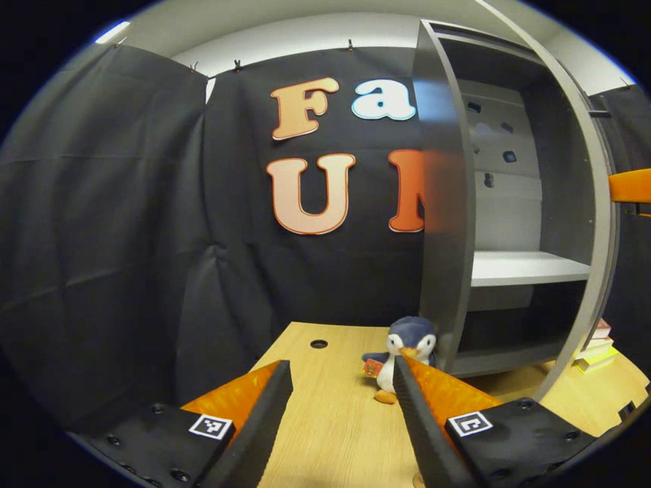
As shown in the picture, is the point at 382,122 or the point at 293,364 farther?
the point at 382,122

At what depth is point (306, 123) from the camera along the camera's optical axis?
0.799m

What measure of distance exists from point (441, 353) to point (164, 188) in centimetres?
93.8

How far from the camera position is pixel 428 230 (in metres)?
0.596

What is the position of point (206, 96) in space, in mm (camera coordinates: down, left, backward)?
(-744, 533, -788)

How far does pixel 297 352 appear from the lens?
65.2 centimetres

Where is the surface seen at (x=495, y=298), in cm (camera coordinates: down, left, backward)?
(16.5, -46.4, -53.3)

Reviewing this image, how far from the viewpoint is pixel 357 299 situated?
83.2 centimetres

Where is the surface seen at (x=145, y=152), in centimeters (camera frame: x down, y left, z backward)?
(-35.5, 60.7, -59.5)

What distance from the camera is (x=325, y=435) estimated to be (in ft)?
1.057

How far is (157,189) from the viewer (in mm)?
659

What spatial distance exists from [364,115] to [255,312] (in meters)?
0.970

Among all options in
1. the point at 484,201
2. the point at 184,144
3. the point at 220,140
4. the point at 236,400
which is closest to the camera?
the point at 236,400

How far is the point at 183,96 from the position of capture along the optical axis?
2.260ft

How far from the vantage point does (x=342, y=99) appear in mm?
763

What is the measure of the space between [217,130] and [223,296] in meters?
0.747

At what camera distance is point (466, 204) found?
0.994 feet

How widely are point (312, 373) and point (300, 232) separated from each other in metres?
0.530

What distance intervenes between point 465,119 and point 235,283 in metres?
0.924

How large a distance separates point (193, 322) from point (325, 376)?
1.724 ft

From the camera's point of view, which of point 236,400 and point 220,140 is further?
point 220,140

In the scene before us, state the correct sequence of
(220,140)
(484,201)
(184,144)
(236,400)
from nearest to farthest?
1. (236,400)
2. (484,201)
3. (184,144)
4. (220,140)

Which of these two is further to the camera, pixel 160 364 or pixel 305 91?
pixel 305 91
